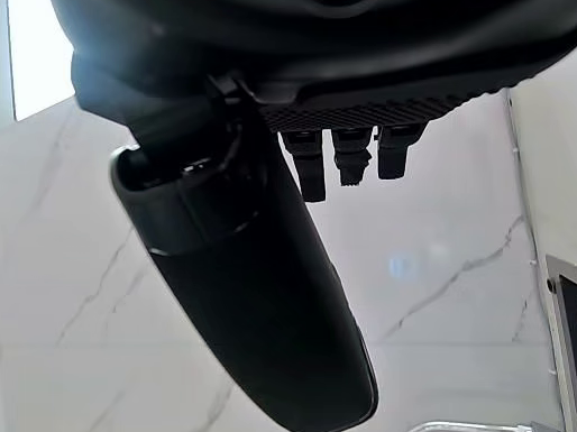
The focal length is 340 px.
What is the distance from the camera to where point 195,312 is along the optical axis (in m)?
0.080

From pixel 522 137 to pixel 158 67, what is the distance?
74.9 centimetres

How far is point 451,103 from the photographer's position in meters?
0.068

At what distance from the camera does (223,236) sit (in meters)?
0.069

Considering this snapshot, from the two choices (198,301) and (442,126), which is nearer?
(198,301)

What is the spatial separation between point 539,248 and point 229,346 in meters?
0.715

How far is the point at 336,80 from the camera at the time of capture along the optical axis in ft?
0.196

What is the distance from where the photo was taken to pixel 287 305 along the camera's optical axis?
79mm

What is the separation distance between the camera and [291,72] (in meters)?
0.059

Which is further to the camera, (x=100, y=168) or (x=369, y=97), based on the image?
(x=100, y=168)

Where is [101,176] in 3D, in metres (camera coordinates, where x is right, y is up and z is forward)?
(-0.593, 0.125, 1.108)

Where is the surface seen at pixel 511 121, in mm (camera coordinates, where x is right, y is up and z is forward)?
(435, 184, 643)

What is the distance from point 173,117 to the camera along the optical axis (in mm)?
61

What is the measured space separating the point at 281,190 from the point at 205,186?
0.016 metres

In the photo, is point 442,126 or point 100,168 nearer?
point 442,126

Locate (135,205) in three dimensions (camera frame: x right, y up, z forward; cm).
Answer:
(-2.9, 0.2, 6.6)

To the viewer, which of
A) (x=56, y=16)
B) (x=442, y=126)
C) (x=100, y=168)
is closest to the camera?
(x=56, y=16)

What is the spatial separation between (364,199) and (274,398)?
691 mm

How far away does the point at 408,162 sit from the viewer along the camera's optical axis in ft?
2.357

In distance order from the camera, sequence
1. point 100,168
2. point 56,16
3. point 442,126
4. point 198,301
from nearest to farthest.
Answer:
point 56,16 < point 198,301 < point 442,126 < point 100,168

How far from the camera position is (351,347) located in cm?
8.9

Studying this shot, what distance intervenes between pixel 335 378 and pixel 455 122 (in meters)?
0.725

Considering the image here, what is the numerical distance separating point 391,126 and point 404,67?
0.090 feet
